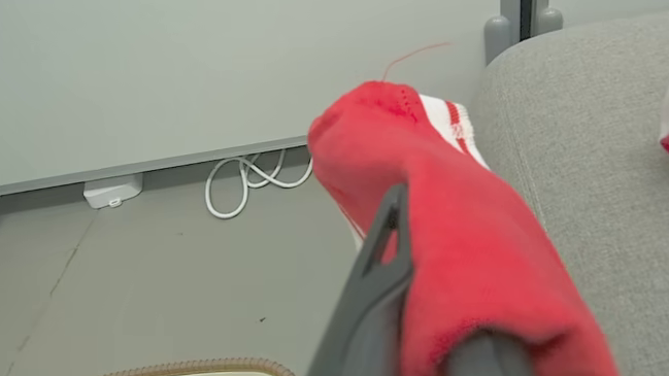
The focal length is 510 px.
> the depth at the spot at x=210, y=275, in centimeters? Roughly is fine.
81 cm.
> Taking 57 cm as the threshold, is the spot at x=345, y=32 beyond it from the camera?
Yes.
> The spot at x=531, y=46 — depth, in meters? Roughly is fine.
0.45 m.
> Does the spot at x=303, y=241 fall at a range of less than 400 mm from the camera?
No.
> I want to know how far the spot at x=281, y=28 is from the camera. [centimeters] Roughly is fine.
74 cm.
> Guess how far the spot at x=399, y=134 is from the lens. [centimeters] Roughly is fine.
13 cm.
